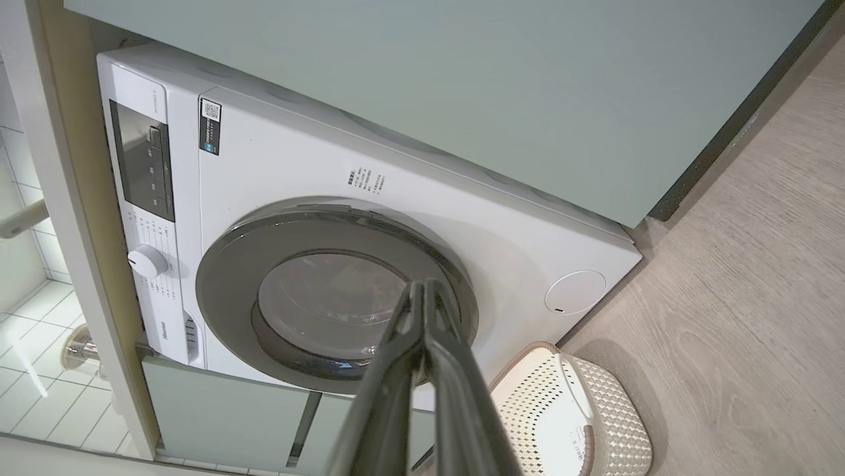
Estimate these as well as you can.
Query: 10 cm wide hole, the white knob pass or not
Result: yes
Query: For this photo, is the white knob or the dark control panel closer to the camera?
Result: the dark control panel
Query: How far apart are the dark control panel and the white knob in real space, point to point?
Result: 17.5 cm
